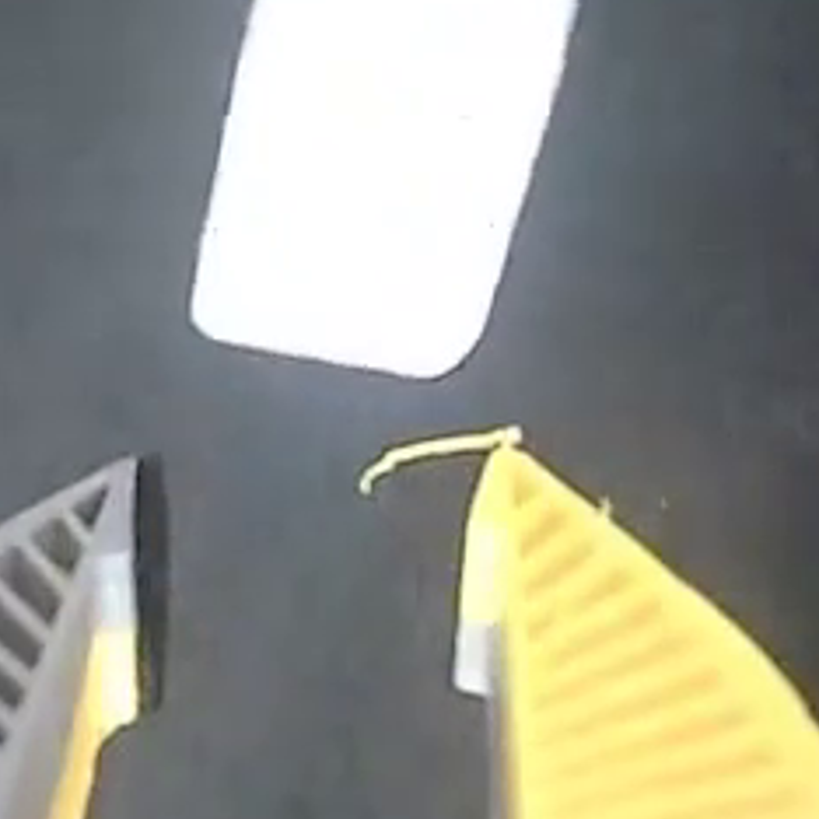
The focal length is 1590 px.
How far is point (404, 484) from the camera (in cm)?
20.2
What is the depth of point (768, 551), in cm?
20.7
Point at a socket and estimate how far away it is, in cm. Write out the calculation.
Location: (390, 124)
Endpoints: (244, 47), (547, 118)
Apparent span = √((547 - 244)² + (118 - 47)²) = 311 px
True span ≈ 3.5 cm
Depth = focal length × true span / apparent span = 1590 × 3.5 / 311 = 17.9 cm
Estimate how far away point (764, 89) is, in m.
0.18
